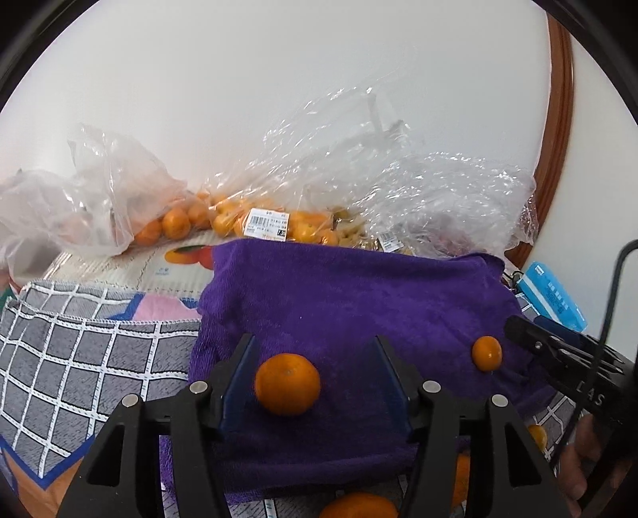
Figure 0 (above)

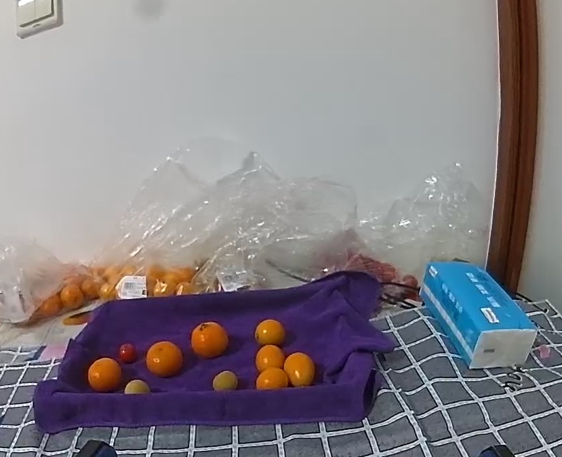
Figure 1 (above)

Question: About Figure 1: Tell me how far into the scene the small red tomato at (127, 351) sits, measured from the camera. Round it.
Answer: 18 inches

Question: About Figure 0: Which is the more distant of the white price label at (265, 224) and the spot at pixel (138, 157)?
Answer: the white price label at (265, 224)

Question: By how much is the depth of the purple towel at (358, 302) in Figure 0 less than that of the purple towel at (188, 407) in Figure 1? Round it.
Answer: 5 inches

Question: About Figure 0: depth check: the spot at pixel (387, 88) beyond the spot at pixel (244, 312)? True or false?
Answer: true

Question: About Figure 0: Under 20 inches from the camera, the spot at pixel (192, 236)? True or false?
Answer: true

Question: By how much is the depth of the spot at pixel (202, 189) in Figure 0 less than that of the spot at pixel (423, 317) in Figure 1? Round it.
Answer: 8 inches

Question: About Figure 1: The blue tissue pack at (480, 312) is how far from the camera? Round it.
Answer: 17 inches

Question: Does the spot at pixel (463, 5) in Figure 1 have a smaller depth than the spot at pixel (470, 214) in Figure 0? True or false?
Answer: false

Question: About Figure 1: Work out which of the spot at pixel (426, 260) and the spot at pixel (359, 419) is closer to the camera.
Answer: the spot at pixel (359, 419)

